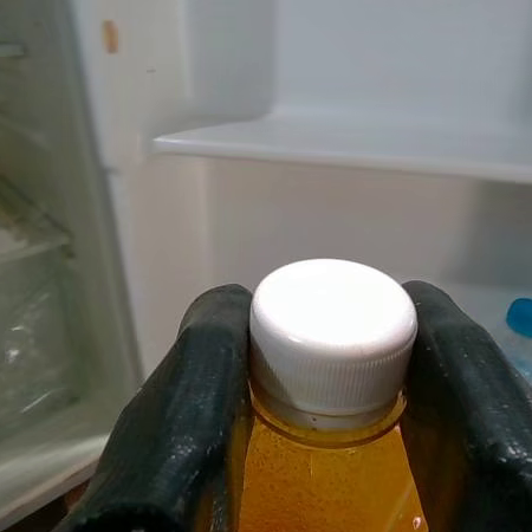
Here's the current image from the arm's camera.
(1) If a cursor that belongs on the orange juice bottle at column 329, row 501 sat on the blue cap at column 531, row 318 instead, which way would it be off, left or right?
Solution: right
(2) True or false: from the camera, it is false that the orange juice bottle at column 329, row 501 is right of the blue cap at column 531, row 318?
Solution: true
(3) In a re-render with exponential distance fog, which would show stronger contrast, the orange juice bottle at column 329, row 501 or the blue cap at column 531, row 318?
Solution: the orange juice bottle
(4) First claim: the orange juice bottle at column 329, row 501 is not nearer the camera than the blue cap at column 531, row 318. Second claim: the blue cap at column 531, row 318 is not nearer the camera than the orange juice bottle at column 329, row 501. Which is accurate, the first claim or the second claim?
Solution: the second claim
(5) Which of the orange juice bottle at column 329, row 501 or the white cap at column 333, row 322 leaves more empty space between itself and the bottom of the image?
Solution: the white cap
